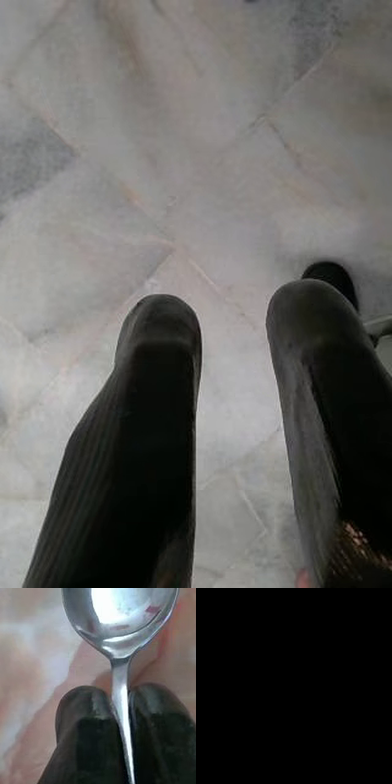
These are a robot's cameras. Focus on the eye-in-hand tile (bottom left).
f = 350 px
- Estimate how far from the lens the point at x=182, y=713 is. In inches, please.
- about 3.0 in
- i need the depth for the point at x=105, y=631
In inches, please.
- about 4.8 in
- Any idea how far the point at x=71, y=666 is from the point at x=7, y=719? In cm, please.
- about 4.0 cm
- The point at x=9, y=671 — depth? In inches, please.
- about 6.9 in
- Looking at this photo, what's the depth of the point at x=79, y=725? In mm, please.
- about 73 mm
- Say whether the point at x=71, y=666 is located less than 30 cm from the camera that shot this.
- yes
